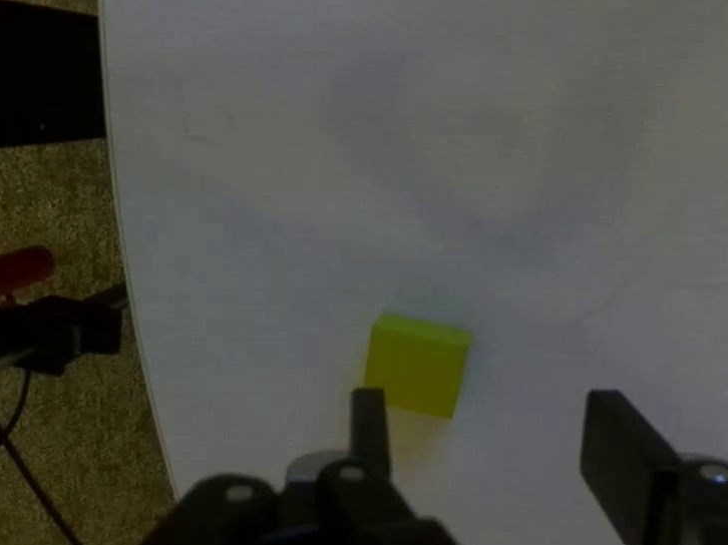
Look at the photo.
Prompt: How far is the square yellow block from me, looking through this camera, in mm? Return JSON.
Response: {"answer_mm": 247}

Prompt: What's the square yellow block's width, in mm? Return JSON.
Response: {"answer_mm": 32}

